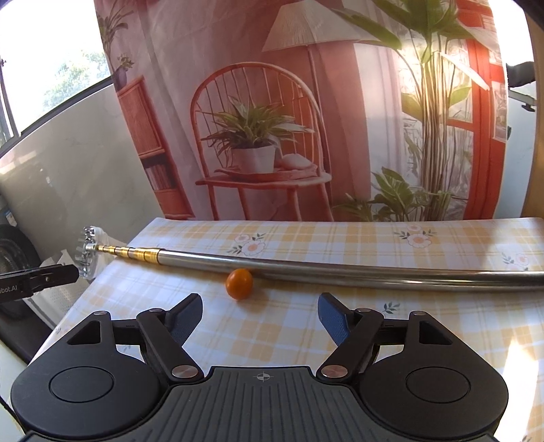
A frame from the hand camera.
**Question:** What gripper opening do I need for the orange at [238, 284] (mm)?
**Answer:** 35 mm

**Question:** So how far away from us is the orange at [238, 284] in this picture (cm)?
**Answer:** 31.8 cm

